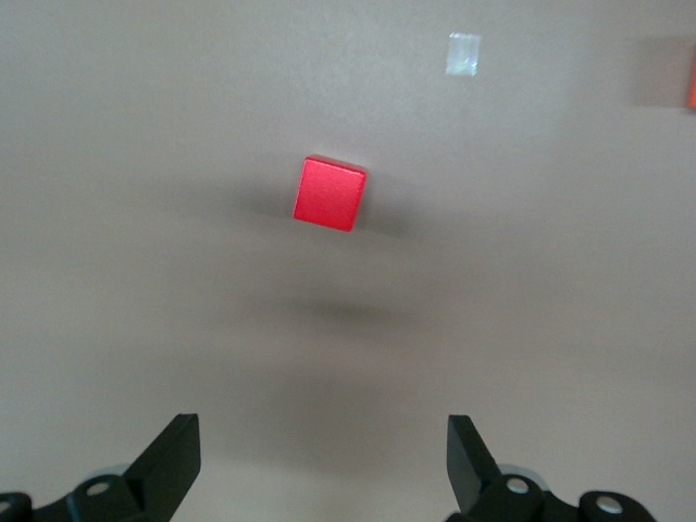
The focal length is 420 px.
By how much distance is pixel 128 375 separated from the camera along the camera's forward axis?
43.0cm

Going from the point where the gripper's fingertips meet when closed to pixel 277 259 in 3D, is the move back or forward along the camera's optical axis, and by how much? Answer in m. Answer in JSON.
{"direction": "forward", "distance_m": 0.224}

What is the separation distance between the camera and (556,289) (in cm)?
39.2

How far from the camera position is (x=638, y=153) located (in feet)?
1.161

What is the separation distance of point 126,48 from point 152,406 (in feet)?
1.117

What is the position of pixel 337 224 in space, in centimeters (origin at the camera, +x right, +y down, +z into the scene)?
(-1.1, -3.2, 33.2)

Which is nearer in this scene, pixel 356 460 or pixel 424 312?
pixel 424 312

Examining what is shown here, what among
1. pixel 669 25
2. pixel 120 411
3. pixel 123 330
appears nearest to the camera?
pixel 669 25

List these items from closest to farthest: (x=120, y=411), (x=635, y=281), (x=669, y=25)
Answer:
(x=669, y=25) → (x=635, y=281) → (x=120, y=411)

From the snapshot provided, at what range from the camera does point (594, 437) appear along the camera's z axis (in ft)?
1.447

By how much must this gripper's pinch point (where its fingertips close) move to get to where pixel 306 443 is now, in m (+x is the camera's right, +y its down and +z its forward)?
(-0.038, 0.128, 0.286)

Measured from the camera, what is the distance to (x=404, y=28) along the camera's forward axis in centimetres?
32.8

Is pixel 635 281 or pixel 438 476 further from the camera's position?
pixel 438 476

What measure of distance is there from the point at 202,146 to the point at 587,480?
52.2 centimetres

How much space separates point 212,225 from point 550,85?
310 mm

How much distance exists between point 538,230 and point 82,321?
44.3cm

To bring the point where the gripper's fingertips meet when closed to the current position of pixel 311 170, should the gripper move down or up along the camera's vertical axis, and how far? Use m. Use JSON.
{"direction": "up", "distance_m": 0.135}

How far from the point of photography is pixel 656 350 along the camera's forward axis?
40.9 centimetres

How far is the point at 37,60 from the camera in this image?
1.118 feet

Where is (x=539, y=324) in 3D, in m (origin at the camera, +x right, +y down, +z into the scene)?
(0.181, 0.057, 0.403)

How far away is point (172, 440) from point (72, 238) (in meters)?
0.338

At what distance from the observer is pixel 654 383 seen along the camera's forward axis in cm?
42.0

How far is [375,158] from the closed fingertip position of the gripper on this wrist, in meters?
0.250

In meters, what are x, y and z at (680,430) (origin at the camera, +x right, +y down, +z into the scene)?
(0.343, 0.171, 0.436)

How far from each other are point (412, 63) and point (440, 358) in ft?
0.882

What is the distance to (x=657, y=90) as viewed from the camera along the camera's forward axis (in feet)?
1.111
